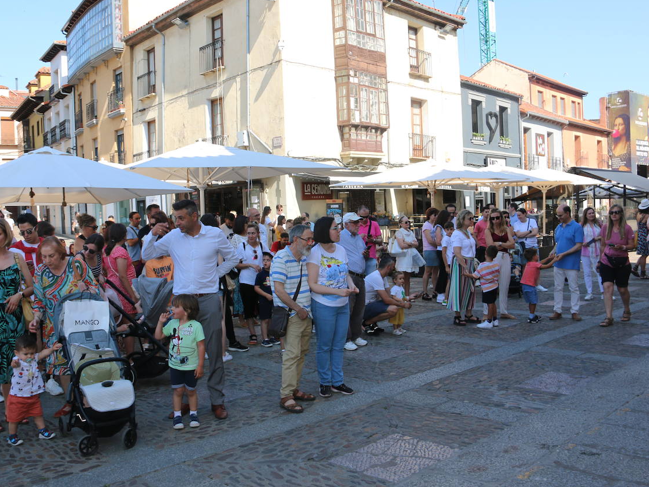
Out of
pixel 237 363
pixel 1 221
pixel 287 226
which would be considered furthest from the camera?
pixel 287 226

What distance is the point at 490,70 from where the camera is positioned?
3618 centimetres

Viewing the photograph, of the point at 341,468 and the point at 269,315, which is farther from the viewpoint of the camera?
the point at 269,315

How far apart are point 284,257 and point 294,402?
1288 mm

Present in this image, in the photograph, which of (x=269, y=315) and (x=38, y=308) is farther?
(x=269, y=315)

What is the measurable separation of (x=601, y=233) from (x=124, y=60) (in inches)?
890

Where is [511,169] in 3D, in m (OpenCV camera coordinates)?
(5.12, -2.02, 16.56)

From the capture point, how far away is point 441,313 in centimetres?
1019

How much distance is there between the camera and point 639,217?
15.5m

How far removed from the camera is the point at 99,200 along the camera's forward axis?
10161 millimetres

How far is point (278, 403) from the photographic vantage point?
5.41m

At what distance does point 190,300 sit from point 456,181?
1368 centimetres

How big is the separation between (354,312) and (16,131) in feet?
157

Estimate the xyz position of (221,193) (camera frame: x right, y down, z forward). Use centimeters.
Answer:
(-390, -188, 2227)

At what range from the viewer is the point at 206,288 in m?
5.08

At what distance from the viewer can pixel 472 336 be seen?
321 inches

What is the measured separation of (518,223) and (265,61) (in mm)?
11087

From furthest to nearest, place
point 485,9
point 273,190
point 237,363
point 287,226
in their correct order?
point 485,9, point 273,190, point 287,226, point 237,363

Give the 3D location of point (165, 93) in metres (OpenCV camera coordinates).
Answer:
(-6.49, -6.09, 23.87)

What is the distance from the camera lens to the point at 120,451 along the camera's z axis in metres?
4.34

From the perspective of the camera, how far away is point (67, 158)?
799 cm

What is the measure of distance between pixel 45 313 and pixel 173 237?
1.31 metres

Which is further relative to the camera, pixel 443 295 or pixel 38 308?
pixel 443 295
